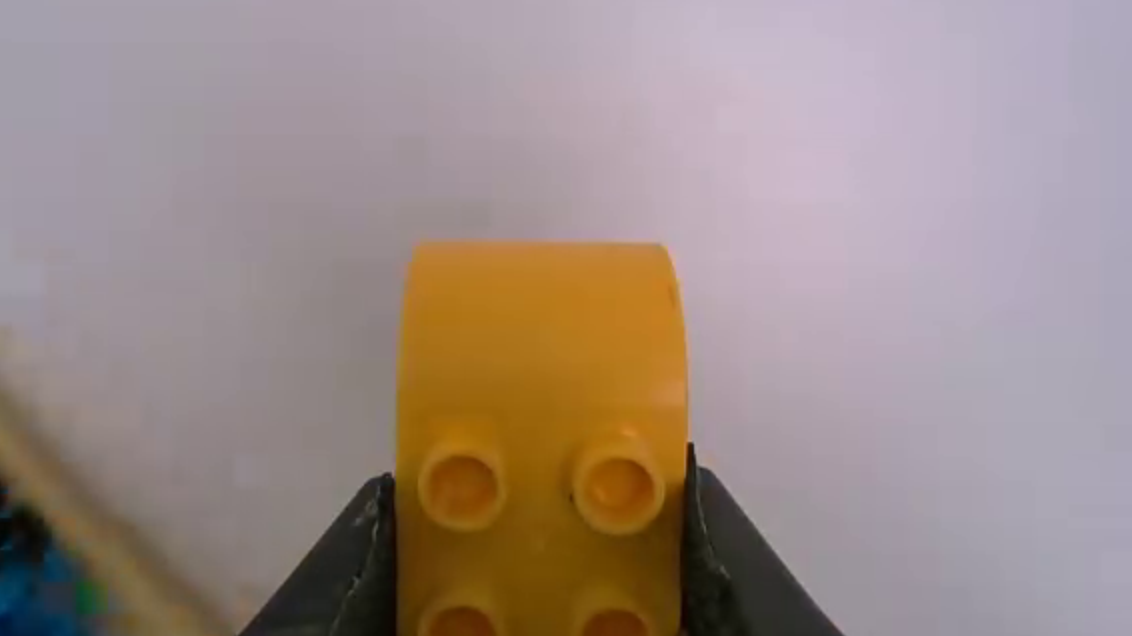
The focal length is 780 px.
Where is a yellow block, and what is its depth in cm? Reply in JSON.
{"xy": [543, 359], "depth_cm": 8.2}
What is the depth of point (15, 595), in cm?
16.8
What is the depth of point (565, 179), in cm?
16.4
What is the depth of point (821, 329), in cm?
16.2
